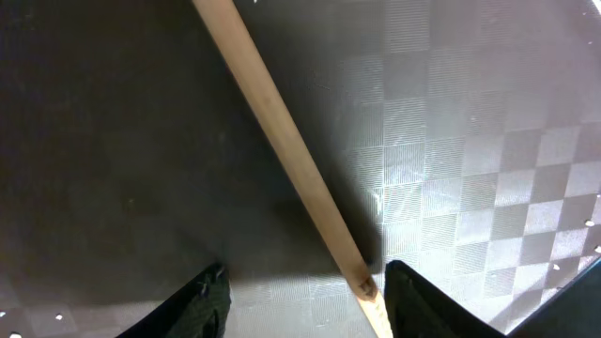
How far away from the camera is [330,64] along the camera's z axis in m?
0.08

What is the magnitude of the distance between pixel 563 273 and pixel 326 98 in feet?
0.37

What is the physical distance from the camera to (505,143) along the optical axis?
3.63 inches

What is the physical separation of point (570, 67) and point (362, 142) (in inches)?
2.50

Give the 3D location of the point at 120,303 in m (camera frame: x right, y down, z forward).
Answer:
(-0.057, 0.042, 0.095)

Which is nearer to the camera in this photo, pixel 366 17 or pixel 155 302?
pixel 366 17

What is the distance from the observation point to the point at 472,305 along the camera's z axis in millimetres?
113

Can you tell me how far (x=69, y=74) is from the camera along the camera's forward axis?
0.238 feet

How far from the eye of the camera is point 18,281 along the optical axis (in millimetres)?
88

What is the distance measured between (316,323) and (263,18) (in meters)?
0.10

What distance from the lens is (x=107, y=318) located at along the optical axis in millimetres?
96

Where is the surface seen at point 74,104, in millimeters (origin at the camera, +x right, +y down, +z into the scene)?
(-57, -16, 75)

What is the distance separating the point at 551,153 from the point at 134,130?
12.3 cm

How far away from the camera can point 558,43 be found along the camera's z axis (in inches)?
3.30

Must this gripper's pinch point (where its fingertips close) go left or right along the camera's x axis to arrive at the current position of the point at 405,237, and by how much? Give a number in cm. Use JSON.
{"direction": "right", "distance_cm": 3.4}

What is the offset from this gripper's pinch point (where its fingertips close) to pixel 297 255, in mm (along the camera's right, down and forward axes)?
(-1, -6, 1)

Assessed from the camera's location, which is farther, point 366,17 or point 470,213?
point 470,213

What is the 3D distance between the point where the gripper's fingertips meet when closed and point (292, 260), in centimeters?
0.6

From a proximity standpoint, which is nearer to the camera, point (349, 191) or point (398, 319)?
point (398, 319)

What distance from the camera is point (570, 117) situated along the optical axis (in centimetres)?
9.2

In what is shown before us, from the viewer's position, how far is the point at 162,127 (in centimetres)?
7.9

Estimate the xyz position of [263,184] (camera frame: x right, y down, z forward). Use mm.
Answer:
(-11, 4, 87)

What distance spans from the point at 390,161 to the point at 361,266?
0.111ft
